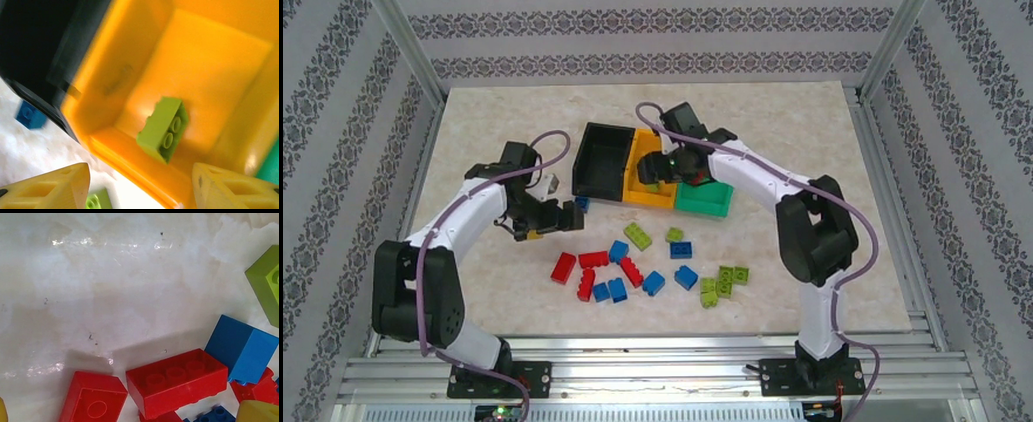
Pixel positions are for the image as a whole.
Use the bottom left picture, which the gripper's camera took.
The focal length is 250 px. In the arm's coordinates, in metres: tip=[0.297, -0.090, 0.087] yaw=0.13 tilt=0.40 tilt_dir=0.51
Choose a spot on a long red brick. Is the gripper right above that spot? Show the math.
Long red brick: pixel (179, 382)
Going straight down, the gripper lands at: (78, 340)
Offset right in the picture ≈ 0.062 m
Offset up in the picture ≈ -0.029 m
Picture right, in the arm's axes = (cos(yaw), sin(yaw)) = (cos(0.13), sin(0.13)) = (0.992, 0.130)
Picture up, in the arm's axes = (-sin(yaw), cos(yaw)) = (-0.130, 0.992)
Move = offset right * picture right + offset up * picture up = 0.062 * (0.992, 0.130) + (-0.029) * (-0.130, 0.992) = (0.065, -0.021) m
Target = tip + move = (0.297, -0.090) + (0.065, -0.021) = (0.362, -0.111) m
Distance to move = sqrt(0.065^2 + (-0.021)^2) = 0.068 m
Lined up (within 0.02 m)? 0.068 >= 0.02, so no
